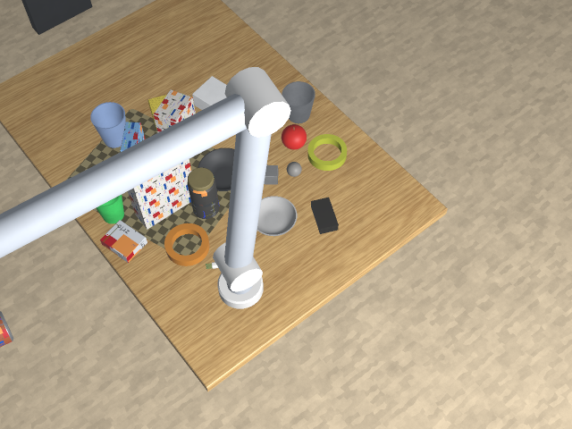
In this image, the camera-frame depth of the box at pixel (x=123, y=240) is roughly 1.94 m.
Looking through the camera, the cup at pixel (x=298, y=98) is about 2.18 m away.
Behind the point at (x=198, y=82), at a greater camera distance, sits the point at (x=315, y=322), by 0.51 m.
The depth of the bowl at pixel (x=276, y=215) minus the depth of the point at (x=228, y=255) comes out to 0.28 m.
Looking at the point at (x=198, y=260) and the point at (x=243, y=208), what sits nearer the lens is the point at (x=243, y=208).
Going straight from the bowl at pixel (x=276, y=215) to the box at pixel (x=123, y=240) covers 0.39 m.
